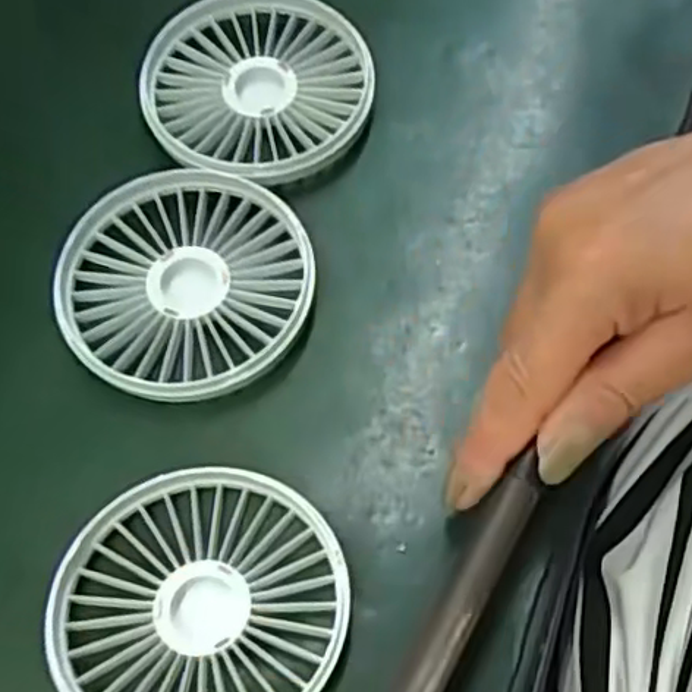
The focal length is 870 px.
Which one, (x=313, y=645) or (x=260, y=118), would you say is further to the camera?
(x=260, y=118)

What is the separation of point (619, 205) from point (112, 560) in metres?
0.191

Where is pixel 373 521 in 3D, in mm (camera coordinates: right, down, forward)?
(9, 58, 286)

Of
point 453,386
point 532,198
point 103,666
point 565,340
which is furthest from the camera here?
point 532,198

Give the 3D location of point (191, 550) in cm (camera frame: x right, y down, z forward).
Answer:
(-5.0, 6.7, 28.8)

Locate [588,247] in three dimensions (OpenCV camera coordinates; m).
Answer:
(0.067, -0.027, 0.238)

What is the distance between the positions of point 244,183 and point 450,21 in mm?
122

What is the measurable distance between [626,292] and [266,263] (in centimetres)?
13.8

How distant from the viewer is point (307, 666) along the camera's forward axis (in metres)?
0.264

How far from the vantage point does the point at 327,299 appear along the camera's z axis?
0.321 m

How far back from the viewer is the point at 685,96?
0.358 meters

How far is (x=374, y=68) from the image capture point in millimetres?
358

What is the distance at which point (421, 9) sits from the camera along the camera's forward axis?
0.388 meters

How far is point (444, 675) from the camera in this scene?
0.232 metres

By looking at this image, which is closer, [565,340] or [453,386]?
[565,340]

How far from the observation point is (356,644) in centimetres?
26.7

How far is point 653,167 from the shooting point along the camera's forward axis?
0.257 metres

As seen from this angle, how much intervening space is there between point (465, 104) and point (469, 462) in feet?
0.547

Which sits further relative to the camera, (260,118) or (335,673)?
(260,118)

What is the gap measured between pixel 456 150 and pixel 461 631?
7.72 inches

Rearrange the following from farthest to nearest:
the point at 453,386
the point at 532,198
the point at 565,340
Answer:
the point at 532,198 → the point at 453,386 → the point at 565,340

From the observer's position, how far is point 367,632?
26.9 centimetres

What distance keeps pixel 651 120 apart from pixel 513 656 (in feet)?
0.723
